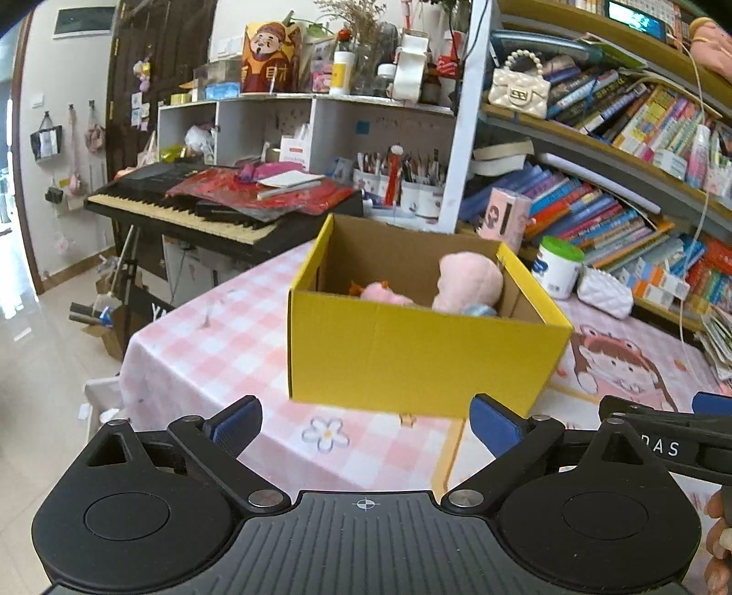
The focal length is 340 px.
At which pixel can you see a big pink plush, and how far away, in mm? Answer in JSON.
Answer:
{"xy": [467, 279], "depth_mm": 390}

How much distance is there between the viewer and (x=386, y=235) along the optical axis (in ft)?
1.434

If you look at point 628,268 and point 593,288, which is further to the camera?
point 628,268

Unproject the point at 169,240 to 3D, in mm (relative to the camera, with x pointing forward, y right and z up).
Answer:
(1293, -871, 331)

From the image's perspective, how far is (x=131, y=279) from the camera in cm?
110.6

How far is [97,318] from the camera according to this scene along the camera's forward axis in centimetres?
111.8

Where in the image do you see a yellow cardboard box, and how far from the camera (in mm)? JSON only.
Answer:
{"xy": [412, 353], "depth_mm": 272}

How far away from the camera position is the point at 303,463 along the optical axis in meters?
0.264

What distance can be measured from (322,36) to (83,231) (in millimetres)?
2099

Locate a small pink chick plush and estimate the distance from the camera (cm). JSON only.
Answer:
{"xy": [384, 291], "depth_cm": 40.5}

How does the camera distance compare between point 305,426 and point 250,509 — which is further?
point 305,426

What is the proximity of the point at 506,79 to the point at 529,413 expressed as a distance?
0.627m

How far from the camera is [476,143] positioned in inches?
28.30

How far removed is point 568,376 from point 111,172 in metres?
2.685

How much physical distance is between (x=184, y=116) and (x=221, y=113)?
13.75 inches

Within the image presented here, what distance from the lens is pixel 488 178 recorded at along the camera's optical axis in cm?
71.2

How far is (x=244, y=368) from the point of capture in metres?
0.336

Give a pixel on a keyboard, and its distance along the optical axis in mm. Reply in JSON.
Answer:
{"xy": [192, 215], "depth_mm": 690}

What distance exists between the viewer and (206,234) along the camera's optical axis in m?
0.632

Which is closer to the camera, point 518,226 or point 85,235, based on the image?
point 518,226

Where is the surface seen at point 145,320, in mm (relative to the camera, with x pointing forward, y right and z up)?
(1094, -836, -17)
